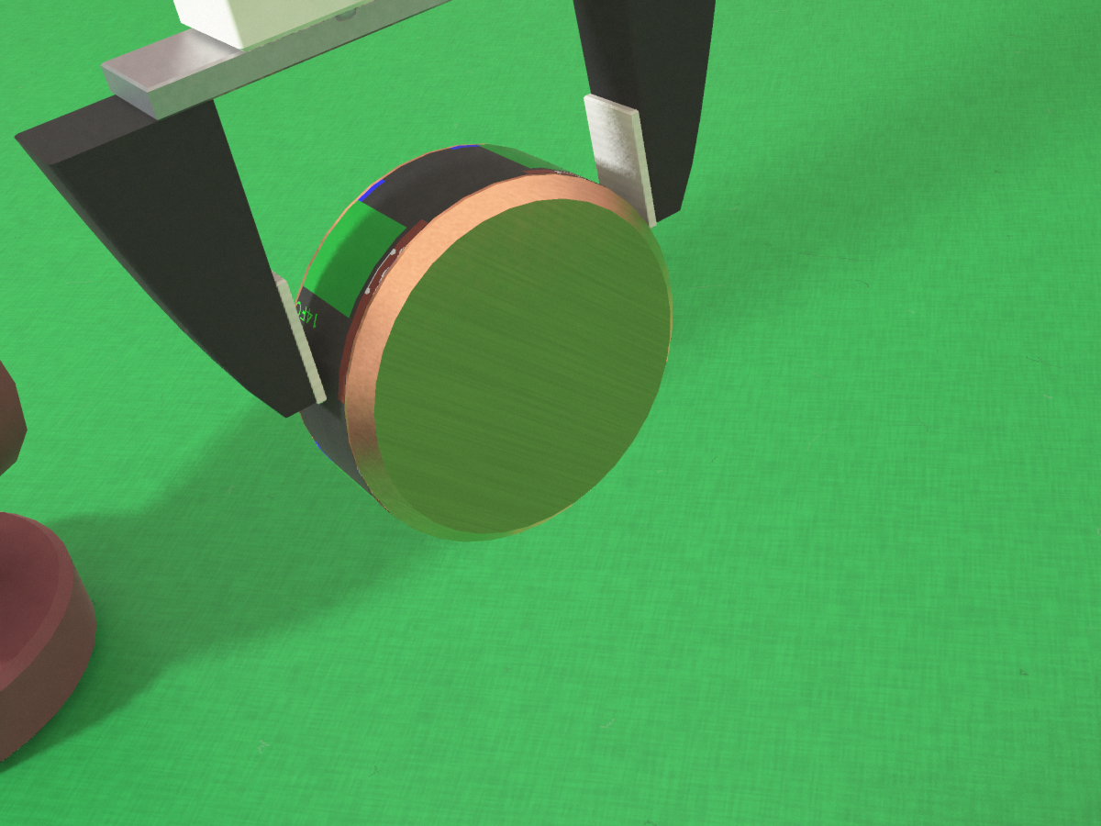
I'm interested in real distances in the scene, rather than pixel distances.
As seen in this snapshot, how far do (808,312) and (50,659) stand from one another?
1.233ft

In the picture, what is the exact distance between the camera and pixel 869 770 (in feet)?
1.474

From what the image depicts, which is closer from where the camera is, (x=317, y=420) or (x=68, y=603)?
(x=317, y=420)

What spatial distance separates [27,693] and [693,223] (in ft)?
1.382

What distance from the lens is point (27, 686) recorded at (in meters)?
0.498

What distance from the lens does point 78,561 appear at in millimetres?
590

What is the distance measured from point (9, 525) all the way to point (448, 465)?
1.097 feet

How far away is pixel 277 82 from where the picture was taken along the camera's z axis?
99.5 centimetres

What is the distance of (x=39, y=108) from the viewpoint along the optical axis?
101.6 cm

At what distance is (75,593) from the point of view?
53.1cm

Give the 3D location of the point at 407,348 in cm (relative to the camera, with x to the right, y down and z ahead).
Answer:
(-2.8, -1.3, 27.4)

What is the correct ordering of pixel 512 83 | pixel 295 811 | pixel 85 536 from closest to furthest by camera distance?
pixel 295 811, pixel 85 536, pixel 512 83

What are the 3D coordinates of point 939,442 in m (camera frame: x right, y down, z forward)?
(0.163, 0.013, 0.576)

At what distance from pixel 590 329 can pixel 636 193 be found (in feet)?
0.111

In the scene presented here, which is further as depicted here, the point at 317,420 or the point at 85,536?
the point at 85,536

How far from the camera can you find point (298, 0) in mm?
237

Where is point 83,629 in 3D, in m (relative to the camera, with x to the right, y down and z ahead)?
(-0.181, 0.084, 0.532)

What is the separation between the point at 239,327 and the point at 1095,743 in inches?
12.79

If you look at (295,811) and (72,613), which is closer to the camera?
(295,811)

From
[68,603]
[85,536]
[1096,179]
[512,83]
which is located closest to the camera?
[68,603]

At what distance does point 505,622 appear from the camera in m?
0.526

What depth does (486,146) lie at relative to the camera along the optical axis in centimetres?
30.1

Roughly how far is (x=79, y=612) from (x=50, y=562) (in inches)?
0.94
